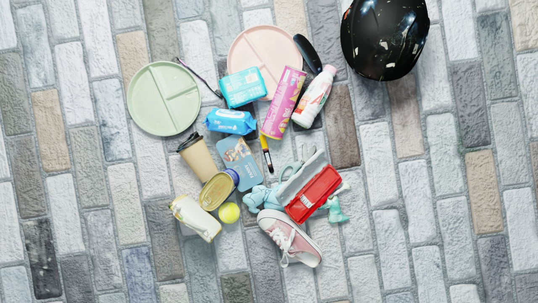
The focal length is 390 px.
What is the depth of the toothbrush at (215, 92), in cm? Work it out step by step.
Opposite edges: (176, 59), (223, 97)
True span parallel to the image plane: about 18.7 cm
Span in pixels = sqrt((223 - 176)^2 + (97 - 59)^2) = 60 px
Depth = focal length * true span / span in pixels = 390 * 18.7 / 60 = 121.5 cm
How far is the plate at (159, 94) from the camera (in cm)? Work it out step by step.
Opposite edges: (163, 60), (163, 136)
True span parallel to the image plane: about 23.3 cm
Span in pixels = 136 - 60 = 76 px
Depth = focal length * true span / span in pixels = 390 * 23.3 / 76 = 119.6 cm
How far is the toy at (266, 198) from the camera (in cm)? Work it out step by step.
Opposite edges: (242, 201), (283, 184)
True span parallel to the image plane: about 13.4 cm
Span in pixels = sqrt((283 - 242)^2 + (201 - 184)^2) = 44 px
Depth = focal length * true span / span in pixels = 390 * 13.4 / 44 = 118.8 cm
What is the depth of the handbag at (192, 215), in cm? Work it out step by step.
Opposite edges: (174, 199), (215, 236)
True span parallel to the image plane: about 16.1 cm
Span in pixels = sqrt((215 - 174)^2 + (236 - 199)^2) = 55 px
Depth = focal length * true span / span in pixels = 390 * 16.1 / 55 = 114.2 cm
